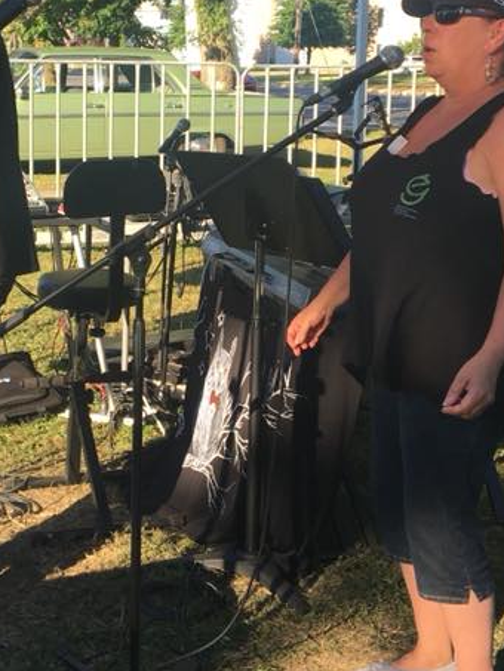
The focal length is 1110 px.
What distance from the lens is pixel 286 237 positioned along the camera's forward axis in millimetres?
3562

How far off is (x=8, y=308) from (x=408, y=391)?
4.32 metres

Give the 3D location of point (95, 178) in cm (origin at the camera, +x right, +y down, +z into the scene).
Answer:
(-68, -68, 472)

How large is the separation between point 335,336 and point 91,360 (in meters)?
2.16

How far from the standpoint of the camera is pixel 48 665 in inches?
126

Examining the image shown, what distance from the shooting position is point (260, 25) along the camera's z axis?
78.1 metres

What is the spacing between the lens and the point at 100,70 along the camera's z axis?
9859 millimetres

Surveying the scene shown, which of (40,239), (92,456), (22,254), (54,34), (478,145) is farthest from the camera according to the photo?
(54,34)

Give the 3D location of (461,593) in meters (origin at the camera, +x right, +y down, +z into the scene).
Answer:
(0.50, 0.62, 2.84)

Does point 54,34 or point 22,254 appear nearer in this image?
point 22,254

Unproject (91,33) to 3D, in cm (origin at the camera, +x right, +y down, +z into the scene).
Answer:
(-489, -924, 3298)

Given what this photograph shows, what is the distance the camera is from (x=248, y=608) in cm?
359

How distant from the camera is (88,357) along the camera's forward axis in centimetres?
554

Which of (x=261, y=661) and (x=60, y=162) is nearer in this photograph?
(x=261, y=661)

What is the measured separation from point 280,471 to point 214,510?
33cm

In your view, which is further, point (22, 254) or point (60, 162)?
point (60, 162)

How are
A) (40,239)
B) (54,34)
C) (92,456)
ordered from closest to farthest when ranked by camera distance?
(92,456), (40,239), (54,34)

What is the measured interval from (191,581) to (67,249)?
4.83 metres

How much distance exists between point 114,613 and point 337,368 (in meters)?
1.07

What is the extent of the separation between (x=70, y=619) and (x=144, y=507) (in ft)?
2.36

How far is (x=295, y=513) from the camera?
382 cm

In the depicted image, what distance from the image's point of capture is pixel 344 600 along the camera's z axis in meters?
3.68

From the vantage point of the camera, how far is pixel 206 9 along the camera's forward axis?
2438 centimetres
